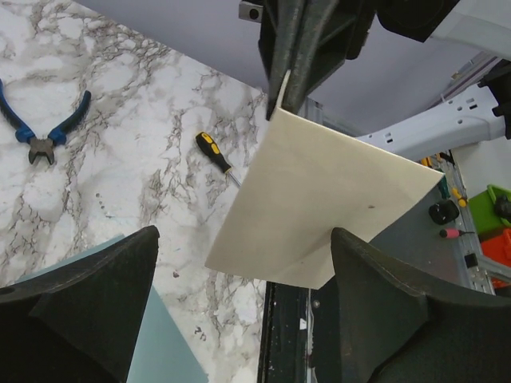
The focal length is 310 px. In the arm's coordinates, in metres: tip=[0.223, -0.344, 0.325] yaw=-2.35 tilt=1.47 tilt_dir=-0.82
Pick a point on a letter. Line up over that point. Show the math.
Letter: at (319, 207)
Where the gripper would land: (244, 234)
Gap right in the picture ~ 0.025 m
Gap up in the picture ~ 0.006 m
Picture right, in the arm's axes = (cos(yaw), sin(yaw)) = (cos(-2.35), sin(-2.35)) = (-0.703, -0.711)
Picture up, in the arm's axes = (-sin(yaw), cos(yaw)) = (0.711, -0.703)
Move = gap right * picture right + gap up * picture up = 0.025 * (-0.703, -0.711) + 0.006 * (0.711, -0.703) = (-0.013, -0.022) m
Goal = tip + move = (0.223, -0.344) + (-0.013, -0.022) = (0.210, -0.366) m
Distance to move = sqrt((-0.013)**2 + (-0.022)**2) = 0.026 m
Lined up already (within 0.02 m)? 0.026 >= 0.02, so no
